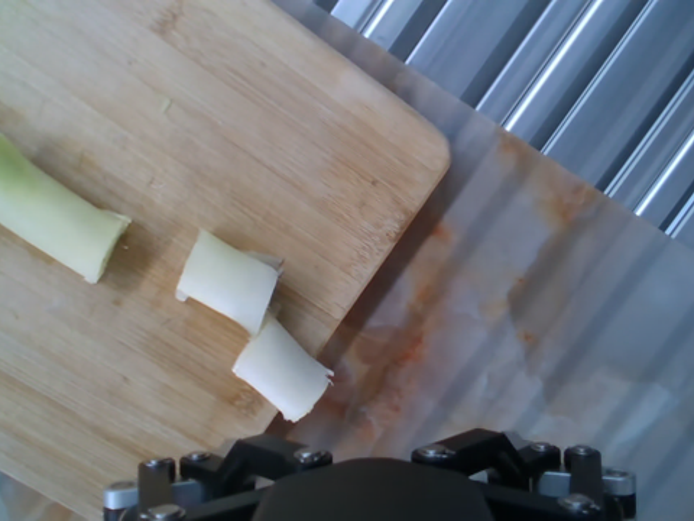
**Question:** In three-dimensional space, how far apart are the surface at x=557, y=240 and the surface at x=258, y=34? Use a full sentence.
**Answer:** As the crow flies, the surface at x=557, y=240 to the surface at x=258, y=34 is 17.1 centimetres.

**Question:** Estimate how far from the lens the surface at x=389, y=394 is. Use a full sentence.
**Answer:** From the look of it, the surface at x=389, y=394 is 32.7 centimetres from the camera.

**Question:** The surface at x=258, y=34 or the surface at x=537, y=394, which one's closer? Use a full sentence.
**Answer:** Of the surface at x=537, y=394 and the surface at x=258, y=34, the one in front from the camera's view is the surface at x=258, y=34.

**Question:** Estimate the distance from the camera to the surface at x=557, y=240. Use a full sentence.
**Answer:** From the viewpoint of this photo, the surface at x=557, y=240 is 32.0 centimetres away.

